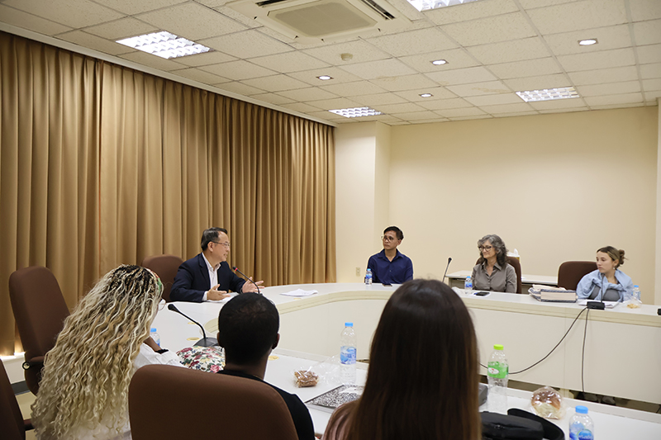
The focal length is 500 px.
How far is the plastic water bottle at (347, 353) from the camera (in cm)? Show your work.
Edges: (348, 321), (348, 384)
Physical size ≈ 26.1 cm
Apparent size = 384 - 321 = 63 px
Distance from the camera = focal length × physical size / apparent size = 500 × 26.1 / 63 = 207.1 cm
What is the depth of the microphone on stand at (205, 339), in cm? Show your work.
Edges: (168, 304), (213, 346)
Physical size ≈ 28.5 cm
Apparent size = √((213 - 168)² + (346 - 304)²) = 62 px
Distance from the camera = focal length × physical size / apparent size = 500 × 28.5 / 62 = 229.8 cm
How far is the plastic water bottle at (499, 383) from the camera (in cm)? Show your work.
Edges: (497, 344), (497, 412)
Physical size ≈ 26.6 cm
Apparent size = 412 - 344 = 68 px
Distance from the camera = focal length × physical size / apparent size = 500 × 26.6 / 68 = 195.6 cm
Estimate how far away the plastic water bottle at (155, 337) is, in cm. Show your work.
Edges: (151, 327), (159, 346)
Physical size ≈ 9.6 cm
Apparent size = √((159 - 151)² + (346 - 327)²) = 21 px
Distance from the camera = focal length × physical size / apparent size = 500 × 9.6 / 21 = 228.6 cm
